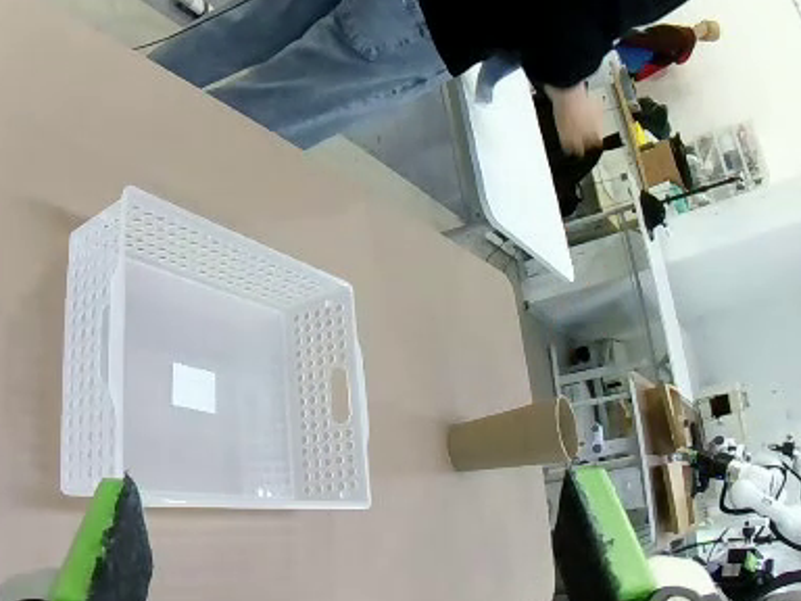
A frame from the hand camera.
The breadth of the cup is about 7 centimeters.
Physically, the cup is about 17 centimeters in length.
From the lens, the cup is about 92 centimeters away.
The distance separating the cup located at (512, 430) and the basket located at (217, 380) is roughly 45 centimeters.
